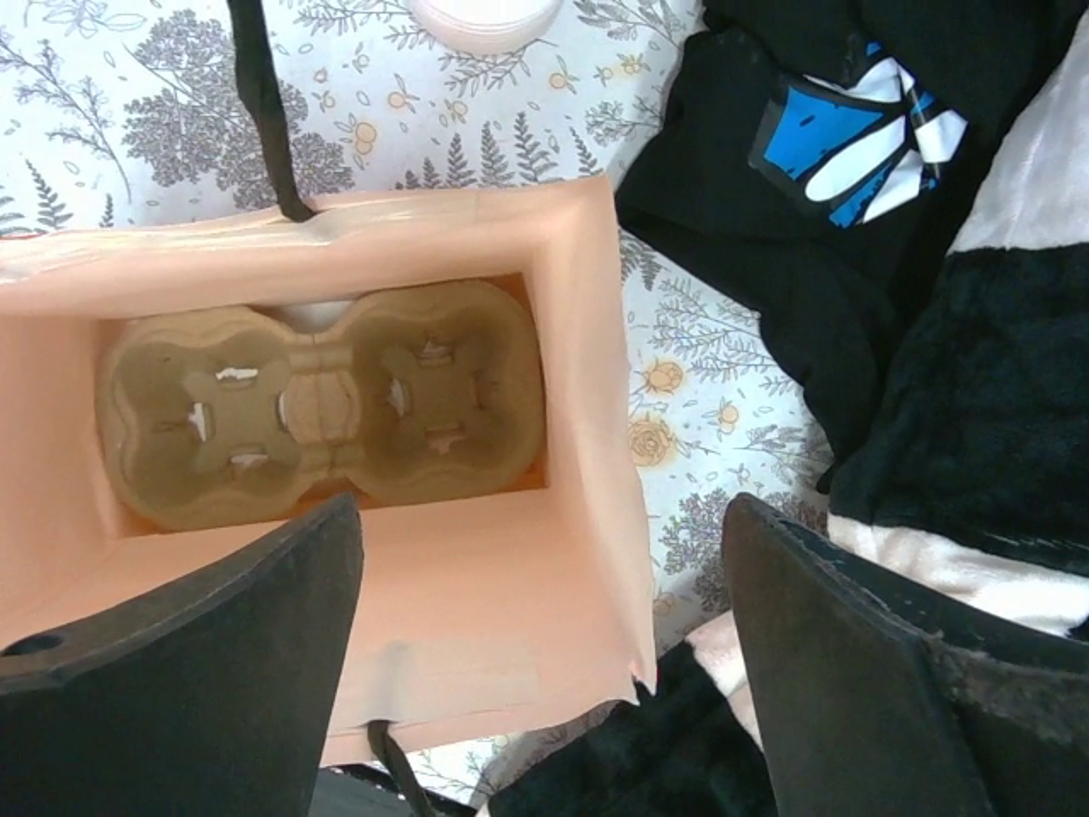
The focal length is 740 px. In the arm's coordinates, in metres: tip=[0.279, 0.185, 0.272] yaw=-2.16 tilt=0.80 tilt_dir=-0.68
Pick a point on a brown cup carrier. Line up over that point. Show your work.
Brown cup carrier: pixel (313, 429)
Going straight down, the gripper lands at: (503, 411)
Offset right in the image ≈ -0.094 m
Offset up in the image ≈ -0.004 m
Image right, in the arm's axes = (cos(yaw), sin(yaw)) = (cos(-2.16), sin(-2.16)) = (-0.556, -0.831)
Image up, in the arm's axes = (-sin(yaw), cos(yaw)) = (0.831, -0.556)
Move = offset right × image right + offset up × image up = -0.094 × (-0.556, -0.831) + (-0.004) × (0.831, -0.556) = (0.049, 0.080) m
Goal = tip + move = (0.279, 0.185) + (0.049, 0.080) = (0.328, 0.265) m
Length of the move = √(0.049² + 0.080²) = 0.094 m
Lined up before moving (within 0.02 m)? 0.094 ≥ 0.02, so no
